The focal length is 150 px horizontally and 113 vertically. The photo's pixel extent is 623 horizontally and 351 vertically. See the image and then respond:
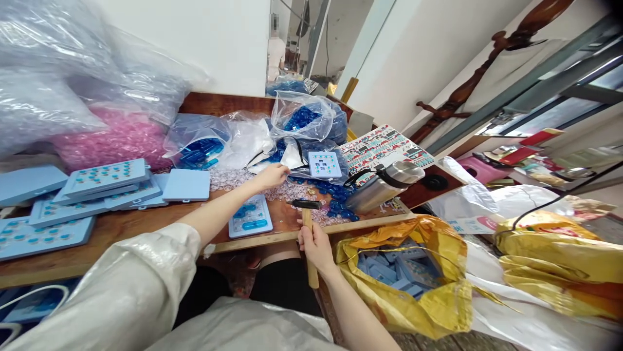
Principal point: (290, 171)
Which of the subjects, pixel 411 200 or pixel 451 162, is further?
pixel 451 162

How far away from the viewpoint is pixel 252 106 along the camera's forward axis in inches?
28.17

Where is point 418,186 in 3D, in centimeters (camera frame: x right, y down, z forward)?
(38.2, 5.8, 46.0)

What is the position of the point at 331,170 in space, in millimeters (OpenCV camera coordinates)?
(135, -5, 504)

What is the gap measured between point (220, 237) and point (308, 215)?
0.694 ft

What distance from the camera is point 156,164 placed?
18.22 inches

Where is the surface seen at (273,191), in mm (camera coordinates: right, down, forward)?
(-51, 80, 473)

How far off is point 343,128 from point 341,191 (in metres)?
0.308

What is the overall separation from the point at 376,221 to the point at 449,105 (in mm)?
813

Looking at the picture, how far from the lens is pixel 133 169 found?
0.365 m

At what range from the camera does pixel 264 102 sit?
712mm

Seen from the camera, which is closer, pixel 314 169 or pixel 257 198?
pixel 257 198

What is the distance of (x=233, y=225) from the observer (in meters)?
0.361

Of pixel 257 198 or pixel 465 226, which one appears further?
pixel 465 226

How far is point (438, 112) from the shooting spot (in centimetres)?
74.0

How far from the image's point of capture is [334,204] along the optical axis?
0.469 meters

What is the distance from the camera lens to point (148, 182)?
1.312 feet

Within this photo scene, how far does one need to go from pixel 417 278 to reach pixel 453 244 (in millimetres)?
196

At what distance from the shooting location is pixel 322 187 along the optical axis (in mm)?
515

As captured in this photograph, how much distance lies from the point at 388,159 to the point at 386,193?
186mm

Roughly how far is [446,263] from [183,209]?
28.25 inches

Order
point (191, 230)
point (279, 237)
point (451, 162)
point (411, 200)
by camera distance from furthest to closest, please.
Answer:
point (451, 162)
point (411, 200)
point (279, 237)
point (191, 230)

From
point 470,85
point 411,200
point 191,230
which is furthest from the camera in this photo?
point 470,85
